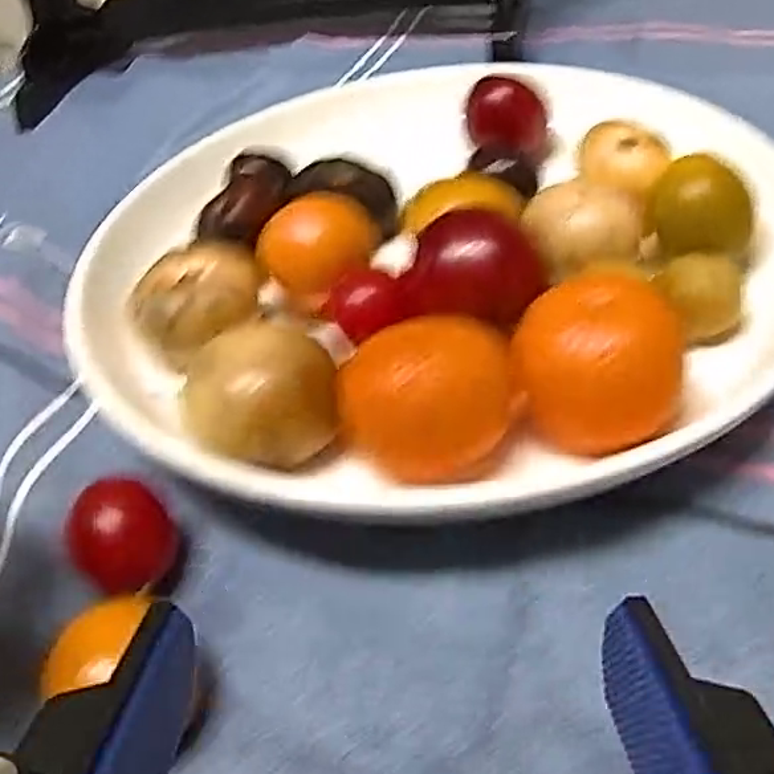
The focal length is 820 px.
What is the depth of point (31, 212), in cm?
37.5
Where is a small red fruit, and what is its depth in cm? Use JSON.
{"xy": [122, 538], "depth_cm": 19.3}
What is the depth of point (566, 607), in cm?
18.2
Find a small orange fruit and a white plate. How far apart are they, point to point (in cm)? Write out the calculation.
Small orange fruit: pixel (314, 239), depth ≈ 25.4 cm
White plate: pixel (402, 126), depth ≈ 35.0 cm
Difference in the image plane ≈ 7.7 cm
Depth difference = 35.0 - 25.4 = 9.6 cm
Total distance = √(difference in the image plane² + depth difference²) = √(7.7² + 9.6²) = 12.3 cm
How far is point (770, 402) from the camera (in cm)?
21.6
